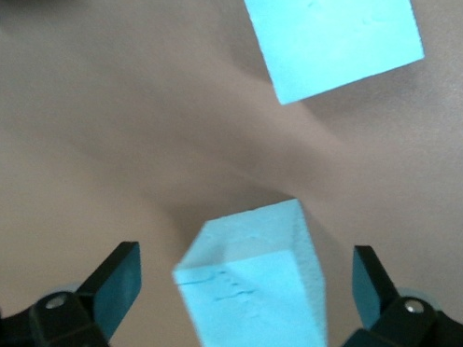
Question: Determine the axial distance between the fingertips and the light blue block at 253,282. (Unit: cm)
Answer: 0.7 centimeters.

